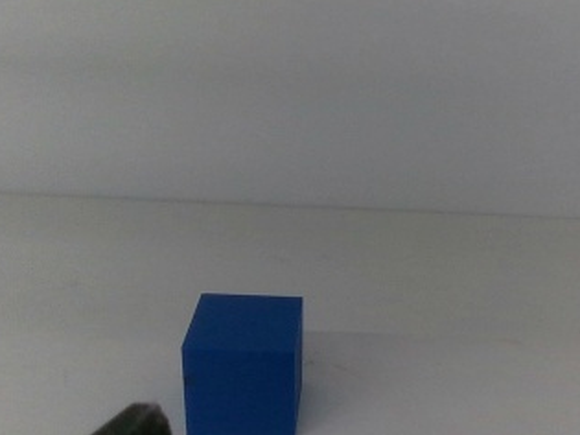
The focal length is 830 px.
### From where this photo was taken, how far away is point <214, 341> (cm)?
about 37.9 cm

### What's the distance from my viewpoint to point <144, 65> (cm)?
about 63.5 cm

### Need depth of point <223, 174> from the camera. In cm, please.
about 66.4 cm

